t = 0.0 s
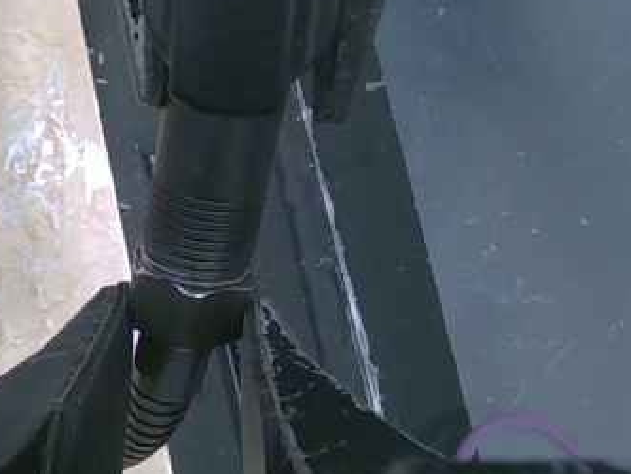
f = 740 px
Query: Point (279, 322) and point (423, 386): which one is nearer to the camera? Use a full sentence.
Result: Between point (279, 322) and point (423, 386), the one more in the foreground is point (279, 322).
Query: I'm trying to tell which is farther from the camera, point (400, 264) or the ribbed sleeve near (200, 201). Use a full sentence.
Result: Of the pair point (400, 264) and the ribbed sleeve near (200, 201), the one farther out is point (400, 264).
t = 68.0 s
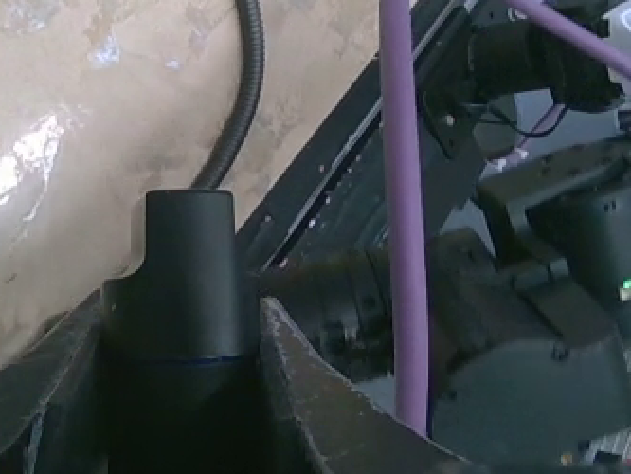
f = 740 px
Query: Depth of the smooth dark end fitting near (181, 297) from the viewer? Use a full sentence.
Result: The smooth dark end fitting near (181, 297) appears at a camera distance of 4 in.
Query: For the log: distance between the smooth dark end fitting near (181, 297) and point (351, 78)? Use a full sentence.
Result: Between the smooth dark end fitting near (181, 297) and point (351, 78), the distance is 18 in.
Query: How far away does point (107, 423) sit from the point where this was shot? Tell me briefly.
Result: Point (107, 423) sits 4 in from the camera.
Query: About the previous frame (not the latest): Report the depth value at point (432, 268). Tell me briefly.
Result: The distance between the lens and point (432, 268) is 15 in.
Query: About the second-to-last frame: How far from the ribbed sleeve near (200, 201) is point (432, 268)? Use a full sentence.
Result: The straight-line distance between point (432, 268) and the ribbed sleeve near (200, 201) is 11 in.
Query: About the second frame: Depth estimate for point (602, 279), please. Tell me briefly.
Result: The image puts point (602, 279) at a depth of 12 in.
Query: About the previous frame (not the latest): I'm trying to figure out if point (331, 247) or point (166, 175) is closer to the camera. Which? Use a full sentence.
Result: Between point (331, 247) and point (166, 175), the one that comes first in depth is point (166, 175).
